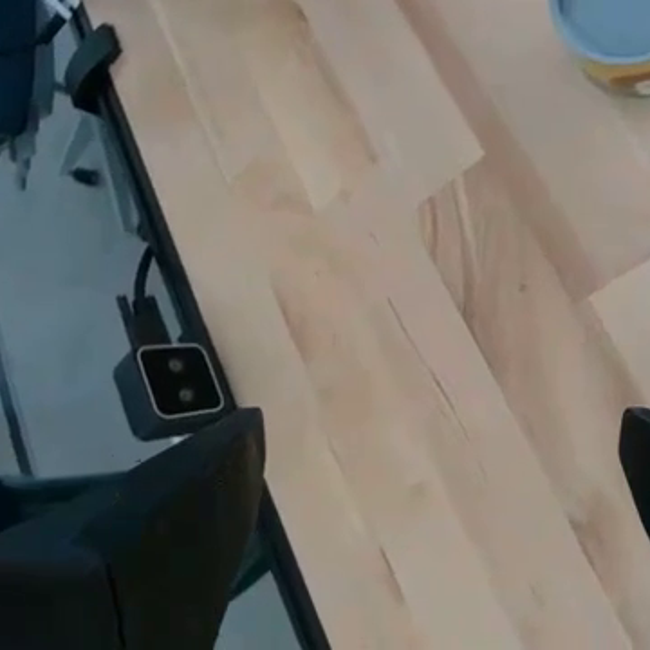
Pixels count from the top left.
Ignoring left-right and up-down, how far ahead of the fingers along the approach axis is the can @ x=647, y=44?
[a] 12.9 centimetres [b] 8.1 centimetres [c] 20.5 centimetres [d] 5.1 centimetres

a

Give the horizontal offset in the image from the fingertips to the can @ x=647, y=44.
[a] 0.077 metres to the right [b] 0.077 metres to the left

a

